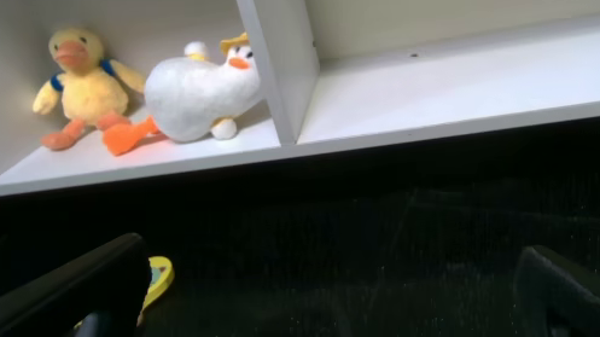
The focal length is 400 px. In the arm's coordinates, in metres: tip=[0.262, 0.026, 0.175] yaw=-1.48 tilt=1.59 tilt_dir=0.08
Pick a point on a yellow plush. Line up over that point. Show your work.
Yellow plush: pixel (77, 83)
Where the gripper would land: below the picture
Offset right in the picture ~ -0.296 m
Offset up in the picture ~ 0.316 m
Picture right, in the arm's axes = (cos(yaw), sin(yaw)) = (cos(-1.48), sin(-1.48)) = (0.091, -0.996)
Picture up, in the arm's axes = (-sin(yaw), cos(yaw)) = (0.996, 0.091)
Move = offset right * picture right + offset up * picture up = -0.296 * (0.091, -0.996) + 0.316 * (0.996, 0.091) = (0.288, 0.324) m
Goal = tip + move = (0.262, 0.026) + (0.288, 0.324) = (0.550, 0.350) m
Length of the move = sqrt(0.288**2 + 0.324**2) = 0.433 m
Lined up before moving (within 0.02 m)? 0.433 >= 0.02, so no
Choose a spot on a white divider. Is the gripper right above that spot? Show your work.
White divider: pixel (268, 23)
Where the gripper would land: below the picture
Offset right in the picture ~ -0.052 m
Offset up in the picture ~ 0.220 m
Picture right, in the arm's axes = (cos(yaw), sin(yaw)) = (cos(-1.48), sin(-1.48)) = (0.091, -0.996)
Picture up, in the arm's axes = (-sin(yaw), cos(yaw)) = (0.996, 0.091)
Move = offset right * picture right + offset up * picture up = -0.052 * (0.091, -0.996) + 0.220 * (0.996, 0.091) = (0.214, 0.072) m
Goal = tip + move = (0.262, 0.026) + (0.214, 0.072) = (0.476, 0.098) m
Length of the move = sqrt(0.214**2 + 0.072**2) = 0.226 m
Lined up (within 0.02 m)? 0.226 >= 0.02, so no
